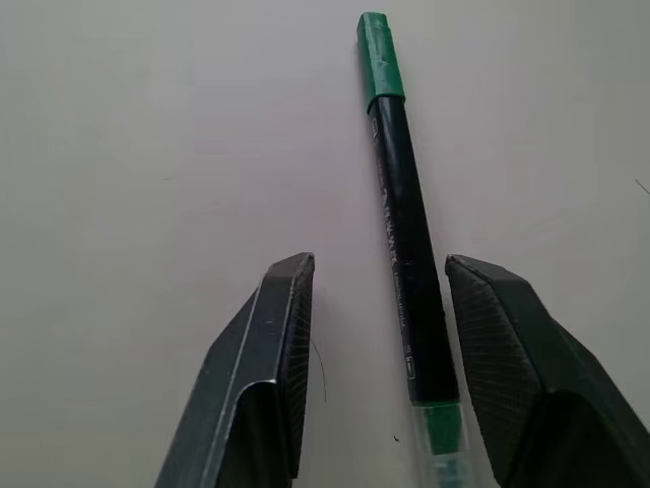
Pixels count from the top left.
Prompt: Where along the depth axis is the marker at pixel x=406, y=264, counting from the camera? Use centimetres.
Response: 10.5 cm.

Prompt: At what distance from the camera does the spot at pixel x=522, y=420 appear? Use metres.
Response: 0.062 m.

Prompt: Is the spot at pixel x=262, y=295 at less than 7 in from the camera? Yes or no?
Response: Yes.

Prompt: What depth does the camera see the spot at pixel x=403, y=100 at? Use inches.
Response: 4.8 in.

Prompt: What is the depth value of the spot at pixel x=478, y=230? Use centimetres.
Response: 11.3 cm.

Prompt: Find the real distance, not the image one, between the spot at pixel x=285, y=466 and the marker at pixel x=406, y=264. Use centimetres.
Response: 5.8 cm.

